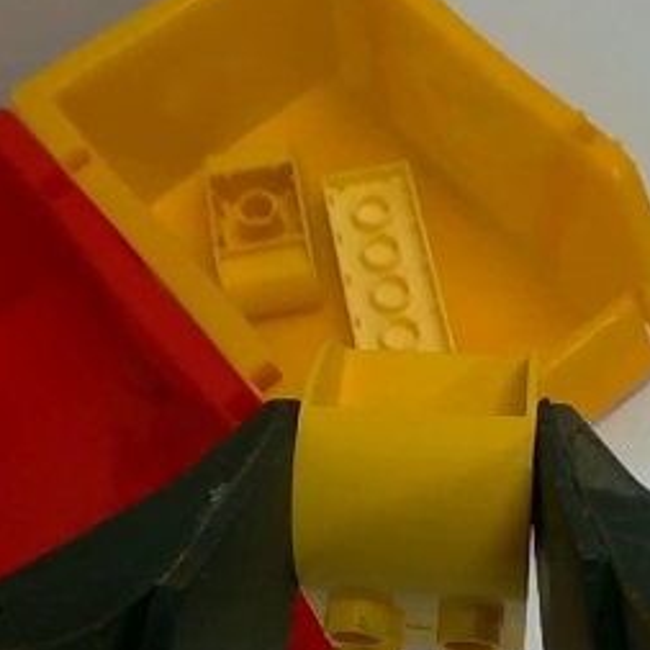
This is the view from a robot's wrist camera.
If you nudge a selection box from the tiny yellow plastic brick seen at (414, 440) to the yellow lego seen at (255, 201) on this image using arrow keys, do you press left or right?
left

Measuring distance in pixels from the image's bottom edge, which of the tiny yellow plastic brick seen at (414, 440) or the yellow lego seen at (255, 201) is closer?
the tiny yellow plastic brick

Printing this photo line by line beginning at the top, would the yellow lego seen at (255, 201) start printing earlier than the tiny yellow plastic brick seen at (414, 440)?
yes

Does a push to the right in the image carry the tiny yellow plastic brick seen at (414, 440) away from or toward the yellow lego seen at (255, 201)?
away from

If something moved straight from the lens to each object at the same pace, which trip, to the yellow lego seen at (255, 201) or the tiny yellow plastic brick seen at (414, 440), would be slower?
the yellow lego

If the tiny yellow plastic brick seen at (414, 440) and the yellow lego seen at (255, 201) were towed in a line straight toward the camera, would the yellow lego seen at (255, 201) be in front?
no

